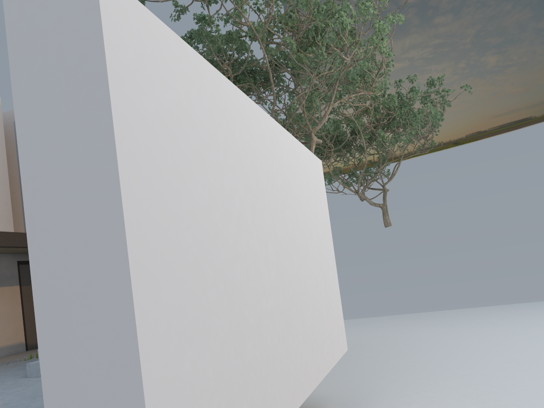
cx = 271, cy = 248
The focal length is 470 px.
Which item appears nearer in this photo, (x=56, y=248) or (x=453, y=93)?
(x=56, y=248)

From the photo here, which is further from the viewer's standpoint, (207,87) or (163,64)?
(207,87)

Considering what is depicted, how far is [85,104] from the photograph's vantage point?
188 cm

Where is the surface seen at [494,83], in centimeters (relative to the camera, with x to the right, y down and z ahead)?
(781, -578, 1647)

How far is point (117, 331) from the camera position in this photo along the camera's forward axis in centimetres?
182

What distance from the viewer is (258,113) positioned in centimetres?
366

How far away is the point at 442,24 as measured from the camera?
57.6ft

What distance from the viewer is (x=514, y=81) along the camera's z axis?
16.0 m

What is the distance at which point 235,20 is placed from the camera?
698 centimetres

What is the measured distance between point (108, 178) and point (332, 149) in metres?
11.8

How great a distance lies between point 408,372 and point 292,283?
12.5ft

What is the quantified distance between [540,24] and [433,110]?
768cm

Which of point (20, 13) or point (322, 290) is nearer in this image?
point (20, 13)

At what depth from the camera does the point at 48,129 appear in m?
1.94

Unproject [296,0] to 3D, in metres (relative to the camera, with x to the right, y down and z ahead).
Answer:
(0.39, -3.92, 7.43)

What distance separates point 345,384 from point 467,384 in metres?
1.62

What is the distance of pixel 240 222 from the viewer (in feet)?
9.74

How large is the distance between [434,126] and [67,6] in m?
13.4

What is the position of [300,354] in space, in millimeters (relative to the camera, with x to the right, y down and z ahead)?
(236, 866, 3820)

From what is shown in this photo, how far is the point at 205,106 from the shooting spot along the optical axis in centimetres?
271

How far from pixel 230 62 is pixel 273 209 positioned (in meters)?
4.38

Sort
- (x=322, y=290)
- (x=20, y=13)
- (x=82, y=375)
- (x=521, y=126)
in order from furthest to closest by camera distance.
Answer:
(x=521, y=126) > (x=322, y=290) > (x=20, y=13) > (x=82, y=375)

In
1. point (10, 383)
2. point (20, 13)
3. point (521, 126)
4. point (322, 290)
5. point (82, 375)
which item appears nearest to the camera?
point (82, 375)
